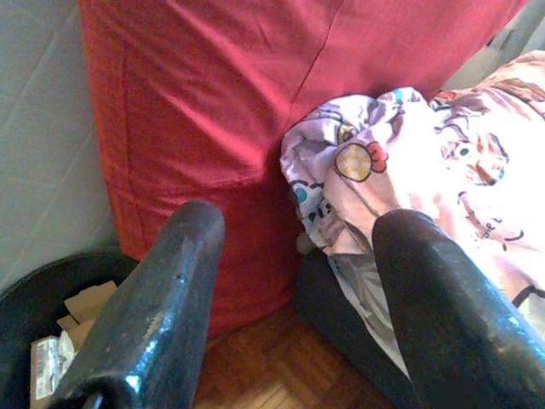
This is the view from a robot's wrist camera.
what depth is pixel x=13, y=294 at That's 0.584 meters.
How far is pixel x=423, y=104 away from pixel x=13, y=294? About 0.924 meters, straight-line.
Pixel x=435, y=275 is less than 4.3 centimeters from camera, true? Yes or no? no
